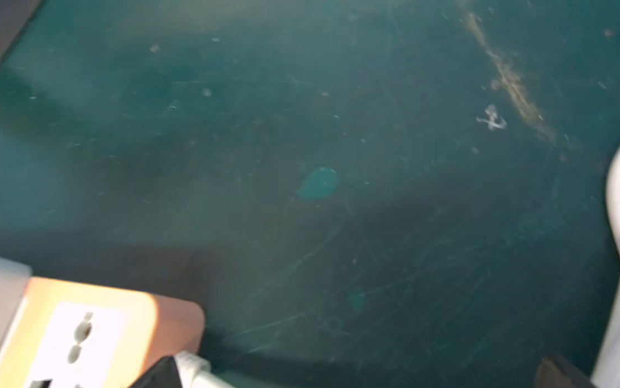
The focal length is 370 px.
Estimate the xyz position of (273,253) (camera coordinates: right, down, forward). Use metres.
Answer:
(-0.016, 0.025, 0.177)

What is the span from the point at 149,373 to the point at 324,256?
85 mm

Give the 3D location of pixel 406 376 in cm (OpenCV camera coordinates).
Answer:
(3.7, 6.3, 14.0)

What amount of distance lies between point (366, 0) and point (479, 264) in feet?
0.518

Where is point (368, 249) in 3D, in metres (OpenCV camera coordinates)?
(0.026, 0.022, 0.163)

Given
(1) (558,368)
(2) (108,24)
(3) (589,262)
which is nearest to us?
(1) (558,368)

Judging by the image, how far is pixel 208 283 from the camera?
0.181 meters

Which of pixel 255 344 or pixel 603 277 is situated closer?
pixel 603 277

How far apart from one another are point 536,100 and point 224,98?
0.550 ft

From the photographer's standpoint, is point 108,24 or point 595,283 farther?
point 108,24

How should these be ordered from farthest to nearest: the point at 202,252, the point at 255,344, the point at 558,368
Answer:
the point at 202,252 > the point at 255,344 > the point at 558,368

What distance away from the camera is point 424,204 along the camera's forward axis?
0.162 metres

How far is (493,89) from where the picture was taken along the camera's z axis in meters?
0.173

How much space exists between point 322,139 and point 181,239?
0.084 meters

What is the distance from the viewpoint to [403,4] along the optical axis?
0.688 feet

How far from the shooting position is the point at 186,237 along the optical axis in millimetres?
195

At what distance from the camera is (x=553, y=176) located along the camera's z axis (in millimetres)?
149

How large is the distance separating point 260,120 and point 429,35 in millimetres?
103

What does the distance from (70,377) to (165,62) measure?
0.574 ft

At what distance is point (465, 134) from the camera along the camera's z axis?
168 mm

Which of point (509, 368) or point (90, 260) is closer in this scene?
point (509, 368)

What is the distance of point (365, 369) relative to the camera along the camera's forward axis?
14.5 centimetres

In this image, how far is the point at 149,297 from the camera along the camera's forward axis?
0.506 ft
